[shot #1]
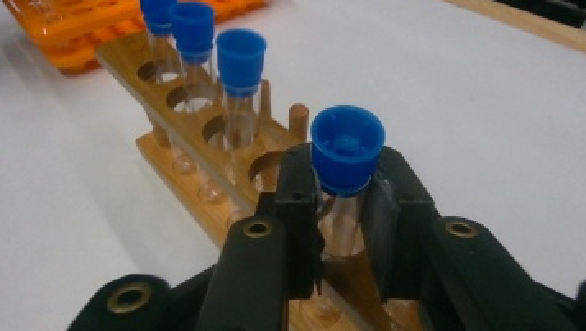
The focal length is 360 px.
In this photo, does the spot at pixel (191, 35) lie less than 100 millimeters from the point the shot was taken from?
no

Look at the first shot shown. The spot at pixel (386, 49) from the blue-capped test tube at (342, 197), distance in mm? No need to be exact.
301

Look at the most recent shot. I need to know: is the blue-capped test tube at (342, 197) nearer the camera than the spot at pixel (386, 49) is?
yes

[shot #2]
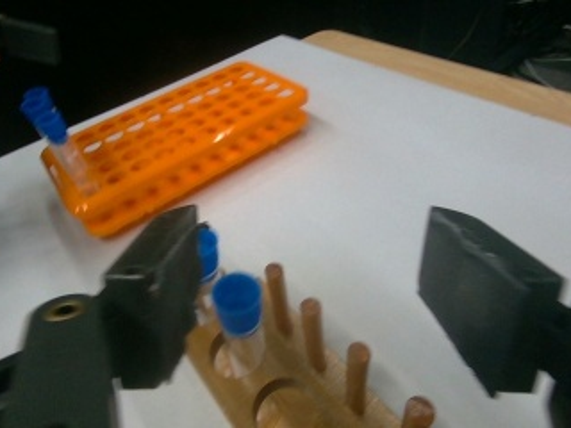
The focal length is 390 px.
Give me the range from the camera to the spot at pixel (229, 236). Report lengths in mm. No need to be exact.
319

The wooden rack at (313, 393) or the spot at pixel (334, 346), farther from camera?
spot at pixel (334, 346)

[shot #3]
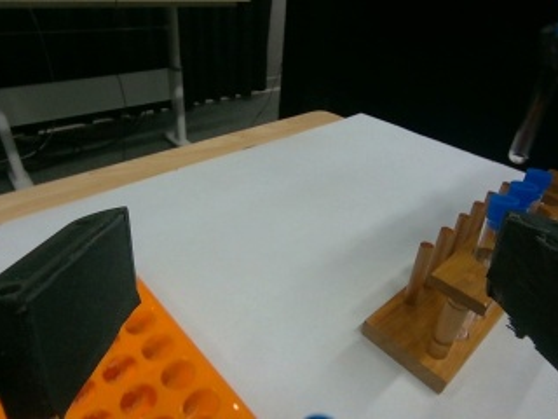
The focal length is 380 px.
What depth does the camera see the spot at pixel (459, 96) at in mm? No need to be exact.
1034

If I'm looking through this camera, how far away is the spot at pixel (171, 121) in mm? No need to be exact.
2292

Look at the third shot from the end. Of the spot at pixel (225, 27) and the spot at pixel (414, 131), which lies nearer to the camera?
spot at pixel (414, 131)

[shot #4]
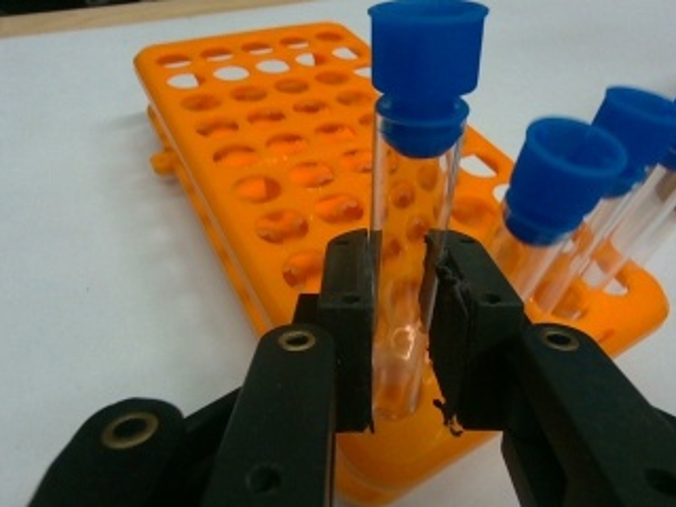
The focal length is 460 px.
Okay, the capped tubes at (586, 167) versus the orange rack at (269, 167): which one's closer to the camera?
capped tubes

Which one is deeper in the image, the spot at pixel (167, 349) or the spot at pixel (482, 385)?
spot at pixel (167, 349)

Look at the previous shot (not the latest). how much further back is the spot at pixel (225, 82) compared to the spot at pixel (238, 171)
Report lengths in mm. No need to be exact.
2096

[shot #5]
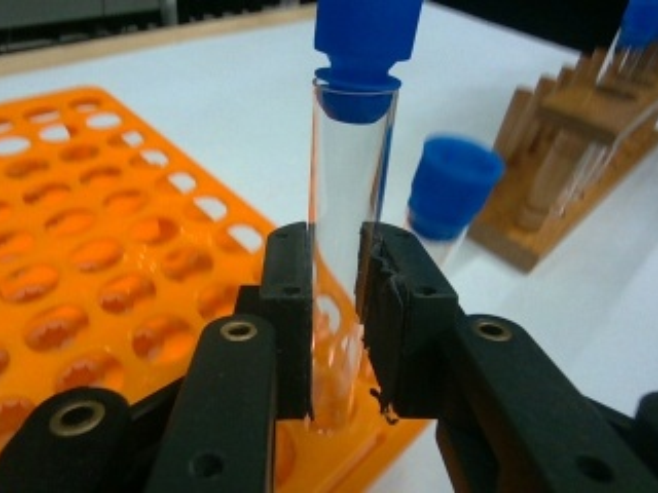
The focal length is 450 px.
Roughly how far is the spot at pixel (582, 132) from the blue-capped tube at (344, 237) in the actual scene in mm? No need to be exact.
173

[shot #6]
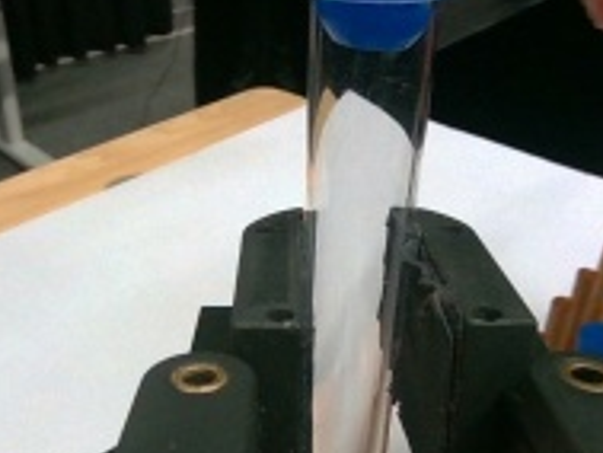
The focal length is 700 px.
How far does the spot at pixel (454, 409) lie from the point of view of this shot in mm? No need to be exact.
76

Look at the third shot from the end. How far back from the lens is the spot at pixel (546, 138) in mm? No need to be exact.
72

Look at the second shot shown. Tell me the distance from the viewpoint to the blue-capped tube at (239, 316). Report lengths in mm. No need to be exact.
121

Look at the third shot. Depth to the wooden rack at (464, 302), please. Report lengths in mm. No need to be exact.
219

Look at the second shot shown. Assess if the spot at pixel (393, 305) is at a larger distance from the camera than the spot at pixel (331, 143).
no

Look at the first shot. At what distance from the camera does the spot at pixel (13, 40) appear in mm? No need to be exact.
365

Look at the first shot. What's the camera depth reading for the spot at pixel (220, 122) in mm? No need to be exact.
153

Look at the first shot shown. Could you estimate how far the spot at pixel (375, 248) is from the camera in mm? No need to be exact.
83

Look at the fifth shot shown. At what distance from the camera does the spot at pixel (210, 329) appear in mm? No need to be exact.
72

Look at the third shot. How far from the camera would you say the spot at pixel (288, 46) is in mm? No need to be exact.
1571

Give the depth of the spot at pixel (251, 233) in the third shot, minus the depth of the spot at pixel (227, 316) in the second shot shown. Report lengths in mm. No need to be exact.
271

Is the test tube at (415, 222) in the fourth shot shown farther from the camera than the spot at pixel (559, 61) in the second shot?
no

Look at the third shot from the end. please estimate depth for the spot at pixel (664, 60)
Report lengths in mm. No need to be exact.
398

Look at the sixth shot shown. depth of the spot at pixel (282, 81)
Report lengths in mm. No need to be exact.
1498

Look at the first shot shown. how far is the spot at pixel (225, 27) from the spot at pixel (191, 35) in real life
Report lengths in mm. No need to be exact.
275

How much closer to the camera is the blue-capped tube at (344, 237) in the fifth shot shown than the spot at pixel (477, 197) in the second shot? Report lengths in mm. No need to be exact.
241

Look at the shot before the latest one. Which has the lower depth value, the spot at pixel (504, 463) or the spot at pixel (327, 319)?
spot at pixel (504, 463)

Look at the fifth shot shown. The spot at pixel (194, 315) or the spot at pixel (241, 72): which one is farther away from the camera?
spot at pixel (241, 72)

